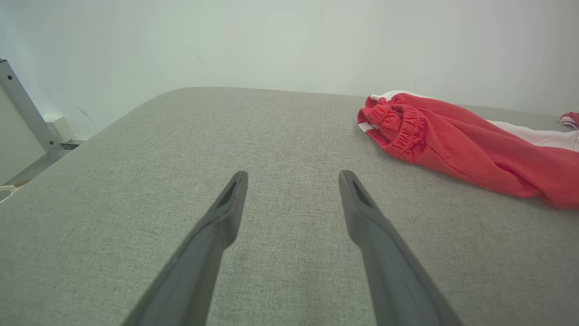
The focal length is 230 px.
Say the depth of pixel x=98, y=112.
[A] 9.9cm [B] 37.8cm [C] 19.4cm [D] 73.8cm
[D]

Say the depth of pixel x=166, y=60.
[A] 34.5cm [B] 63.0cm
[B]

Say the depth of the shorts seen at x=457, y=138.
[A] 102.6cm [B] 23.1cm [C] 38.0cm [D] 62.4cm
[B]

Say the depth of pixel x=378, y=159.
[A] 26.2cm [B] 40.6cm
[A]

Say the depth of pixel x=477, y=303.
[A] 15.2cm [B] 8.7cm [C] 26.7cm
[A]

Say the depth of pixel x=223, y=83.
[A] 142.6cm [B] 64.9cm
[B]

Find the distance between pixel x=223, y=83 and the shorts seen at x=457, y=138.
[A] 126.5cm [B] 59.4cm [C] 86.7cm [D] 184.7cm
[B]

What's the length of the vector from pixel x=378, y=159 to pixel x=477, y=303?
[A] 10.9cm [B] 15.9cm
[B]

